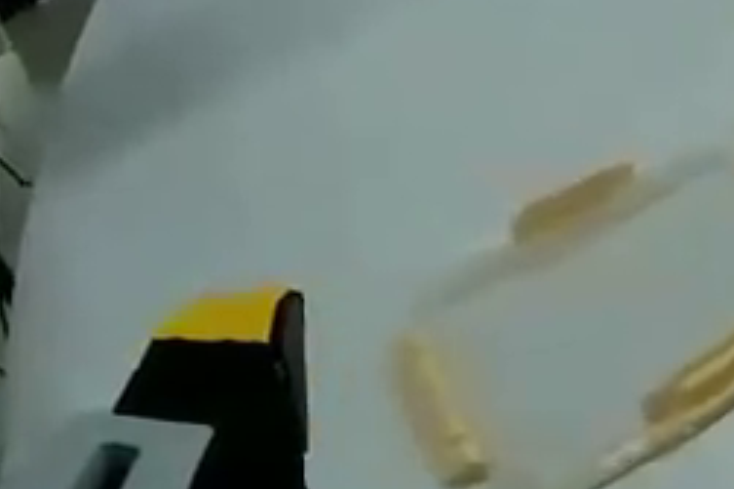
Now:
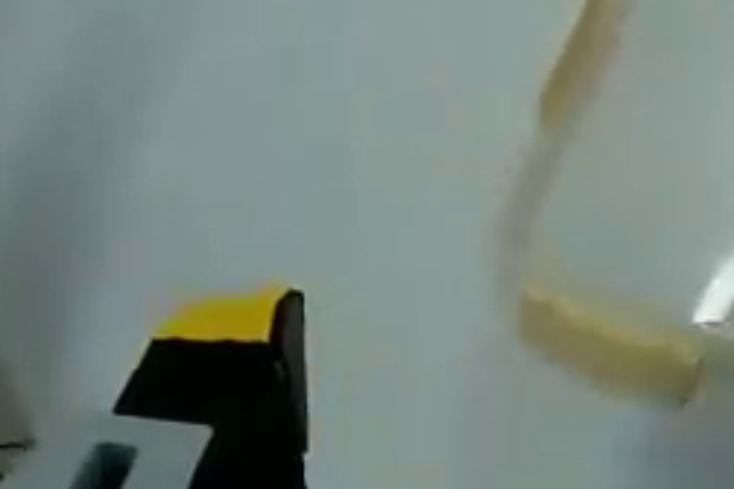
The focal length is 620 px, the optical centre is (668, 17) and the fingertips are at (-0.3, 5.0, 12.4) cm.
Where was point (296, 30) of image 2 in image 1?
[419, 81]
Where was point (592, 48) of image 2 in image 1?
[595, 211]
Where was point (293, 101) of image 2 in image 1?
[380, 123]
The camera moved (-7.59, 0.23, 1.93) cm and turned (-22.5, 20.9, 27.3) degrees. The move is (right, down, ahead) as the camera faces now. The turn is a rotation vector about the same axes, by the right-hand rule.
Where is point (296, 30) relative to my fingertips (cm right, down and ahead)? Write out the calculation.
In image 1: (419, 81)
Lens distortion: too large to triangulate
Depth ~ 27.3 cm
Right of the camera ~ -18.8 cm
Down from the camera ~ 0.7 cm
Offset = (right, down, depth) - fingertips = (-18.8, 0.7, 27.3) - (-0.3, 5.0, 12.4) = (-18.5, -4.3, 14.9) cm
If I closed now, would that point be between the fingertips? no
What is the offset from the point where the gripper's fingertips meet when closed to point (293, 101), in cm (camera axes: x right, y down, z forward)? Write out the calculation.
In image 1: (380, 123)
Lens distortion: too large to triangulate
Depth ~ 25.1 cm
Right of the camera ~ -17.6 cm
Down from the camera ~ 3.9 cm
Offset = (right, down, depth) - fingertips = (-17.6, 3.9, 25.1) - (-0.3, 5.0, 12.4) = (-17.3, -1.1, 12.7) cm
If I closed now, would that point be between the fingertips? no
